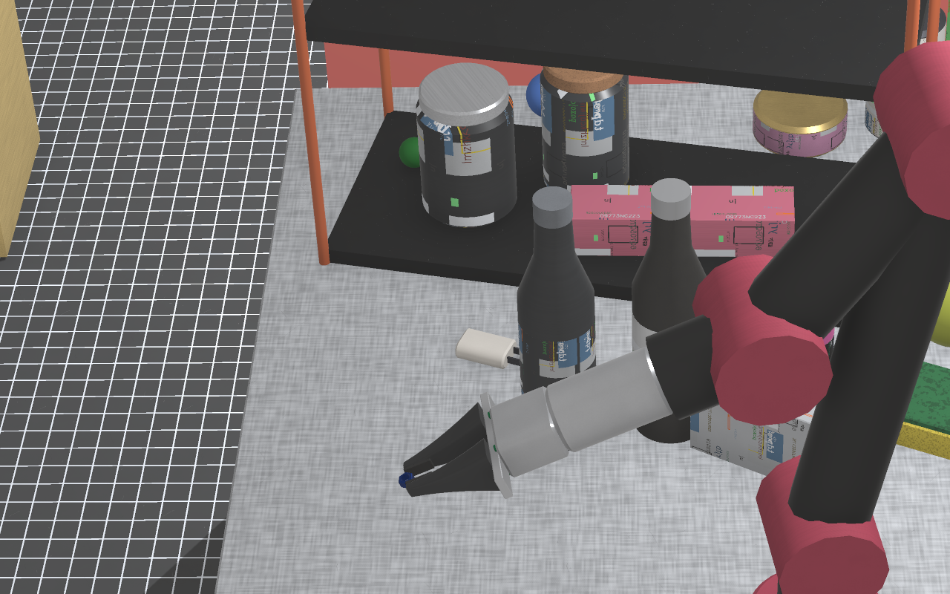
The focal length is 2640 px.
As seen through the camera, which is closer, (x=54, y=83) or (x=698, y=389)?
(x=698, y=389)

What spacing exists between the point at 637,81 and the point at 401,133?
494 mm

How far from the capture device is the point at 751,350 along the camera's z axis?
1.69 metres

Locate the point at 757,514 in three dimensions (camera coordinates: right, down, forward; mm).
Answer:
(218, 168, 2037)

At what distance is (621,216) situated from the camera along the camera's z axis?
2.24 m

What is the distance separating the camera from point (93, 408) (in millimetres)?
3174

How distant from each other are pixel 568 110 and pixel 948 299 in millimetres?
365

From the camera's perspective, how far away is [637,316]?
2038mm

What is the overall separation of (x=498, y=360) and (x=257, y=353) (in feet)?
0.67

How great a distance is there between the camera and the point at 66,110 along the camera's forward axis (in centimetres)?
365.0

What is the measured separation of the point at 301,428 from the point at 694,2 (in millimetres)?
469

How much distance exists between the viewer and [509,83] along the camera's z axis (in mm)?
2848

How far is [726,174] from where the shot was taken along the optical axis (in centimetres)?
234.7

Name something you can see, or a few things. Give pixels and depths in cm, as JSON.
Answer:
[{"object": "plug", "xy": [487, 349], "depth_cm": 217.7}, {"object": "can", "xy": [798, 122], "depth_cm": 236.6}]

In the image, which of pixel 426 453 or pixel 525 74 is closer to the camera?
pixel 426 453

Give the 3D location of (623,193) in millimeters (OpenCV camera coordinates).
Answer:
(127, -89, 2265)

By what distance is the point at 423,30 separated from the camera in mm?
2128

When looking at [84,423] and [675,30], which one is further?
[84,423]
